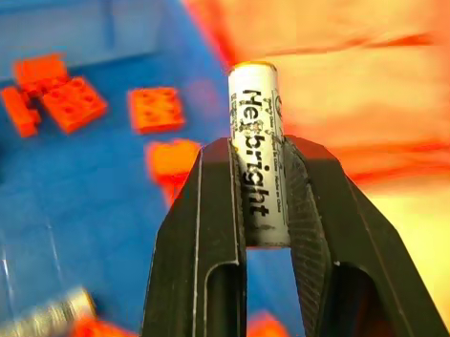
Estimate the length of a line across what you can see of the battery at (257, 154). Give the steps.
Real size ≈ 4.8 cm
Opposite edges: (253, 61), (262, 246)
Size in the image = √((262 − 253)² + (246 − 61)²) = 185 px
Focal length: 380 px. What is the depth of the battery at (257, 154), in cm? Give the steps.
Depth = focal length × real size ÷ size in the image = 380 × 4.8 ÷ 185 = 9.9 cm
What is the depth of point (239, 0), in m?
0.287
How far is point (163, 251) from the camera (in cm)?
6.3
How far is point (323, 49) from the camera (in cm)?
27.7
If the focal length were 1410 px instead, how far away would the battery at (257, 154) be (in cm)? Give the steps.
Depth = focal length × real size ÷ size in the image = 1410 × 4.8 ÷ 185 = 36.6 cm
